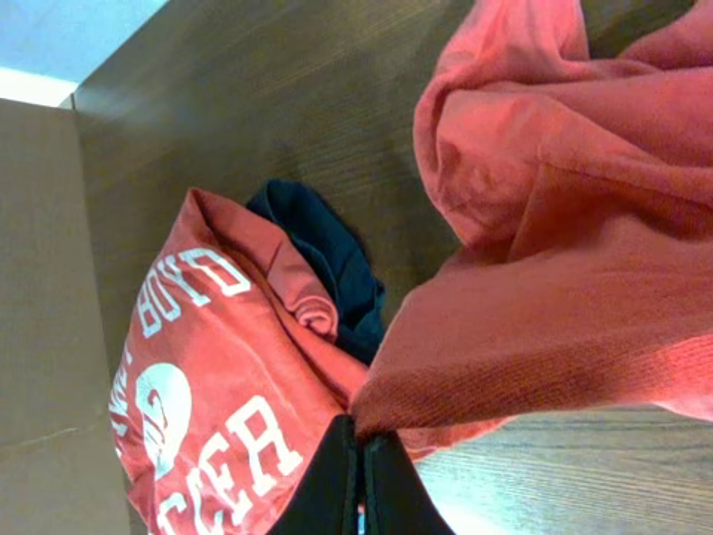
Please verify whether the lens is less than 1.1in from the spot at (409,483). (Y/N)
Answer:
N
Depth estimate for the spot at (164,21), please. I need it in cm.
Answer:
49.5cm
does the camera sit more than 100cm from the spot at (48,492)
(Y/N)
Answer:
N
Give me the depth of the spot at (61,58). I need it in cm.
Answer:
56.5cm
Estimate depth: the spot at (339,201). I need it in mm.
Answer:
358mm
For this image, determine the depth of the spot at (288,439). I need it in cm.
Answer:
27.1cm
